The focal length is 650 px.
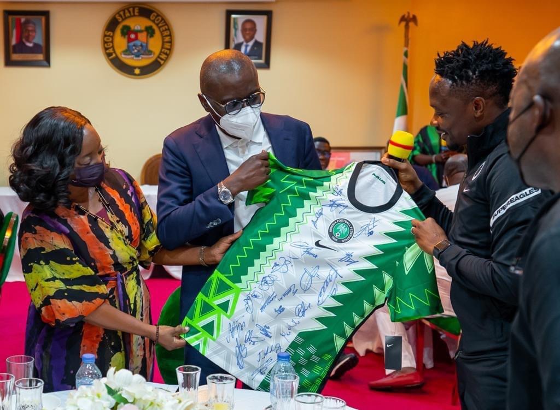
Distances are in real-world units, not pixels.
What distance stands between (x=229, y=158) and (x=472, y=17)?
5.66 meters

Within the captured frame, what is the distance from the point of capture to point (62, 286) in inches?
83.4

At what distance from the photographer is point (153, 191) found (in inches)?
257

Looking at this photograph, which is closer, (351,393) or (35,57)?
(351,393)

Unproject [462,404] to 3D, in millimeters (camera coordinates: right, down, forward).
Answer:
(536, 588, 1918)

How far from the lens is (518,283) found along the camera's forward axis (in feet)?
5.32

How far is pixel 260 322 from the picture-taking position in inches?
87.4

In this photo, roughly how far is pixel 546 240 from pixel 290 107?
6.86 metres

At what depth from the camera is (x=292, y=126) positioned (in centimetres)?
239

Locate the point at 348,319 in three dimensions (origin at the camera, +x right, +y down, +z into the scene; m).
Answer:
(0.23, 0.39, 2.22)

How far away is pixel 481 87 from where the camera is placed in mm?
1874

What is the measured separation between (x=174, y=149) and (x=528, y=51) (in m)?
5.62

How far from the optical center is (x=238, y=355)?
2205 mm

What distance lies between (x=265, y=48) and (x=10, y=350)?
4429mm

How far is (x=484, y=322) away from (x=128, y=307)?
119cm

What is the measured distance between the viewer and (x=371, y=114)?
762 centimetres

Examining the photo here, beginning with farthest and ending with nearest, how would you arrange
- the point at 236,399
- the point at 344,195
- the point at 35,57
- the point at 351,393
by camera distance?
the point at 35,57 → the point at 351,393 → the point at 344,195 → the point at 236,399

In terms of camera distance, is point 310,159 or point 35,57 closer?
point 310,159

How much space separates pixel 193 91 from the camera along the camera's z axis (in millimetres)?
7566

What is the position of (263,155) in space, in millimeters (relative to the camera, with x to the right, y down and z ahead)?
(-54, -165, 2188)

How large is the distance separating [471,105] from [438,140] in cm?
459

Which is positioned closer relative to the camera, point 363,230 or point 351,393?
point 363,230

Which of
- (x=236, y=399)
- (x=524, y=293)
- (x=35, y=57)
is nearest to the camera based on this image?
(x=524, y=293)
